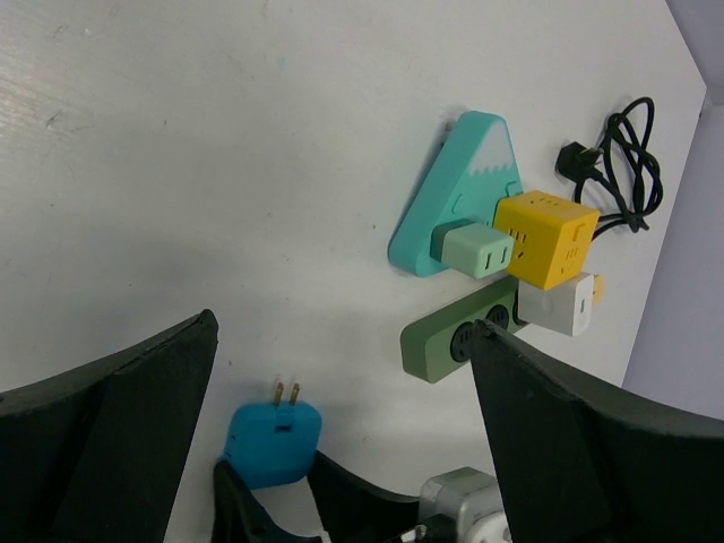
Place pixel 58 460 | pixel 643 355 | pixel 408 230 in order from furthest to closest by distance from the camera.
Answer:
1. pixel 643 355
2. pixel 408 230
3. pixel 58 460

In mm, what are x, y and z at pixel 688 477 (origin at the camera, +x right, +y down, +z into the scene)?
(39, 24, 52)

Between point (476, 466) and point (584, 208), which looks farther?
point (476, 466)

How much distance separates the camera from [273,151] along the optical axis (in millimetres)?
277

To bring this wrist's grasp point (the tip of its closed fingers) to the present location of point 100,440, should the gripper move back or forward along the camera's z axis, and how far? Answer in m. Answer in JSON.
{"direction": "back", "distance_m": 0.065}

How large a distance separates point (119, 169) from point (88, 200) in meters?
0.022

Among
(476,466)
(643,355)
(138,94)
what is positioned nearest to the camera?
(138,94)

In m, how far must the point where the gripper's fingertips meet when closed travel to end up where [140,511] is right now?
0.076

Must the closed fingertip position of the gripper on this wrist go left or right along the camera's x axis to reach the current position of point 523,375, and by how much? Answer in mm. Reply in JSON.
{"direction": "right", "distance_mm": 43}

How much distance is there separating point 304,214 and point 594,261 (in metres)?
0.445

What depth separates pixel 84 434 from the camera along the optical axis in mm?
79

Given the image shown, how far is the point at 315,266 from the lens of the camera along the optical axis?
12.29 inches

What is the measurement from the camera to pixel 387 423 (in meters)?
0.389

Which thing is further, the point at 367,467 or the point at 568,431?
the point at 367,467

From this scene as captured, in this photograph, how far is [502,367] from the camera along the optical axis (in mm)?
116

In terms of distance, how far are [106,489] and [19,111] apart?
0.193 meters

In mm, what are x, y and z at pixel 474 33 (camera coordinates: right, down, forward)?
(95, -201, 366)

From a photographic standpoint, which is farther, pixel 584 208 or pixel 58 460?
pixel 584 208

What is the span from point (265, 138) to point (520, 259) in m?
0.218

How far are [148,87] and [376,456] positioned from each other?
32.8cm

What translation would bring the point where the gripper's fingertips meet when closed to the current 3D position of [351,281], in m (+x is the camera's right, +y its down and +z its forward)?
(-0.001, -0.013, 0.186)

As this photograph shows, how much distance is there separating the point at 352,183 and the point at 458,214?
0.085m

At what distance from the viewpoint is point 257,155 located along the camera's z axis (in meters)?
0.271

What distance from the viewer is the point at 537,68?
42.8 cm

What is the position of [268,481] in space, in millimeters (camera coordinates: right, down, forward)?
(-63, 141, 300)

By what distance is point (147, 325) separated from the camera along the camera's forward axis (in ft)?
0.822

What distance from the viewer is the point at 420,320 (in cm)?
38.6
